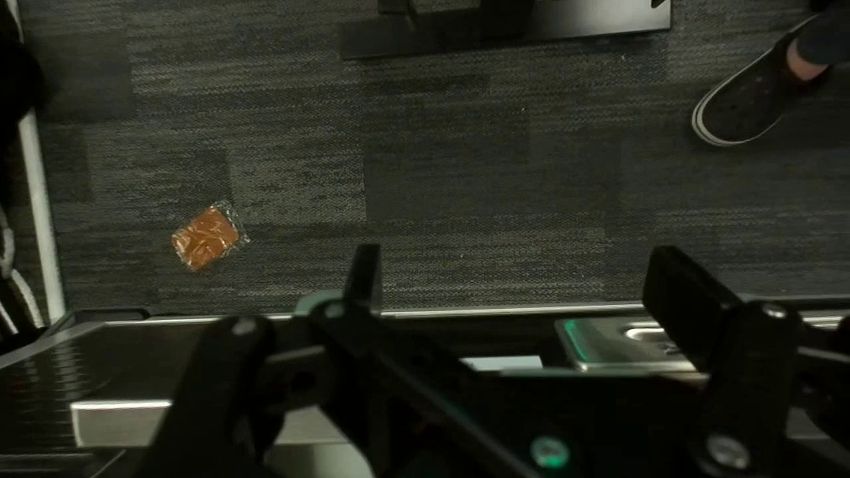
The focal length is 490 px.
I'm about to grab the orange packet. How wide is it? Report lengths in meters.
~0.119 m.
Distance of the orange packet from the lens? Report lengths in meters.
~1.157 m.
